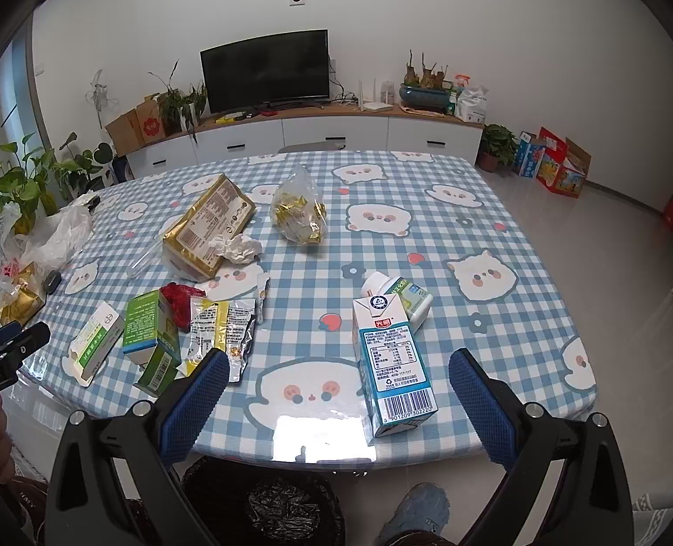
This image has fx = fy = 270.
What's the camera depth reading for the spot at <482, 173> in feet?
The depth is 5.0 feet.
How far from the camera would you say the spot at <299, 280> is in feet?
The spot at <299, 280> sits about 1.1 feet away.
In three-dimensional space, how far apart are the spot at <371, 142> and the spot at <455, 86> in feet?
Close to 2.1 feet.
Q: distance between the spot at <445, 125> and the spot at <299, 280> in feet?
About 4.6 feet.
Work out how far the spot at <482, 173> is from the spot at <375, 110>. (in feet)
Close to 2.7 feet.
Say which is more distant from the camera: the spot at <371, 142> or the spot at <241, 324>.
Farther: the spot at <371, 142>
